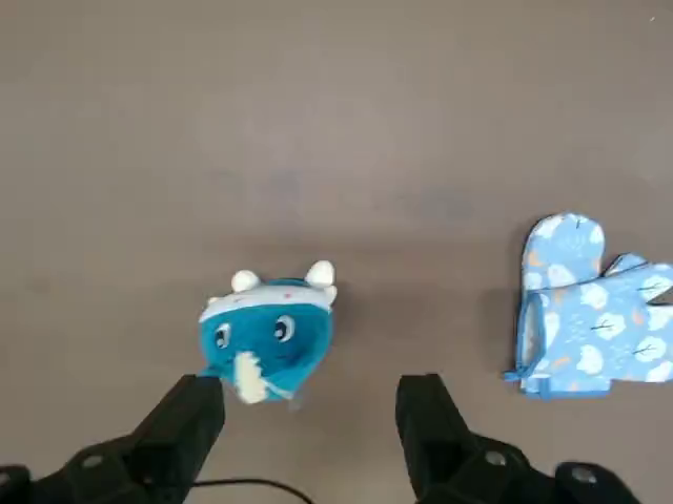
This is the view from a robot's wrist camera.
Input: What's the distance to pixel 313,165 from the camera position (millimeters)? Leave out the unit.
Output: 528
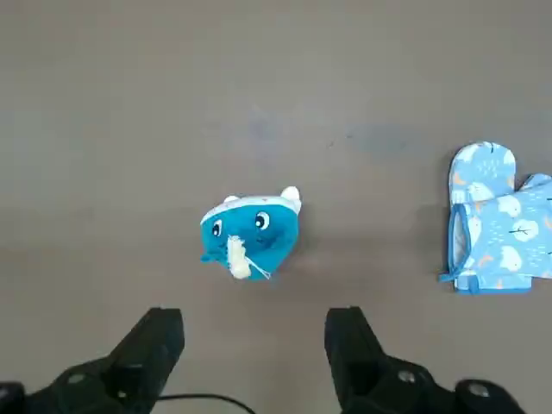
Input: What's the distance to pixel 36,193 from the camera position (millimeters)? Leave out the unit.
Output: 618
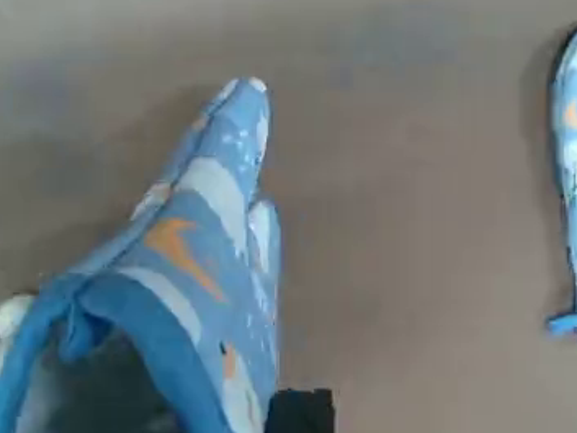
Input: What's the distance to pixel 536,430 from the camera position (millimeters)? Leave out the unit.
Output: 545
